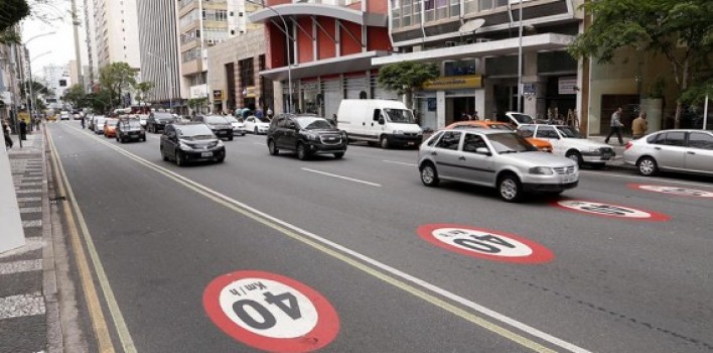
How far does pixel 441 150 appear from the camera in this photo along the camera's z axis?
12.9 m

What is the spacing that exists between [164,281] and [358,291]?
2342 mm

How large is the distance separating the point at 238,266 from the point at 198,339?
84.1 inches

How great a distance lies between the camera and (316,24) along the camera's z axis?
160ft

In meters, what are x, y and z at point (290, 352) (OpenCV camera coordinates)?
(-0.55, 1.46, 4.57)

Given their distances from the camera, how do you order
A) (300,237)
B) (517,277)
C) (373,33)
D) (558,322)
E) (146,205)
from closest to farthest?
(558,322)
(517,277)
(300,237)
(146,205)
(373,33)

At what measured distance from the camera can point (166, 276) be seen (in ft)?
21.9

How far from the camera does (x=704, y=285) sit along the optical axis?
5.87m

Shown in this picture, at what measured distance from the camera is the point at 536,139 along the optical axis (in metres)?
18.3

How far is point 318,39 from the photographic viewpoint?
1977 inches

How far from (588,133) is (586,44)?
962 centimetres

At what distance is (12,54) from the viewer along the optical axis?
63.7 meters

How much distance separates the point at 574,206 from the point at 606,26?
10.5 m

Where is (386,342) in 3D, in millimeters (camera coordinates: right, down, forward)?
(253, 1411, 4664)

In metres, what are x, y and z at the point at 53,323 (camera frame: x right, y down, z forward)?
(-2.81, 1.36, 5.09)

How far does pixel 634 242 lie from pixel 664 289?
6.78ft

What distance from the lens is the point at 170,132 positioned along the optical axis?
20.9 metres

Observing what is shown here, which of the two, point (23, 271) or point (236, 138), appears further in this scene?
point (236, 138)

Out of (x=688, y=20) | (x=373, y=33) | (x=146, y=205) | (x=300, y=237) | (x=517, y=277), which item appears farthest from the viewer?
(x=373, y=33)

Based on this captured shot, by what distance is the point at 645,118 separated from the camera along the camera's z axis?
76.4 ft

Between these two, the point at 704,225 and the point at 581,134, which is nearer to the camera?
the point at 704,225

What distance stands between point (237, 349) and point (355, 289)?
1.70 metres

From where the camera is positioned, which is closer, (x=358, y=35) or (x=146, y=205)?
(x=146, y=205)
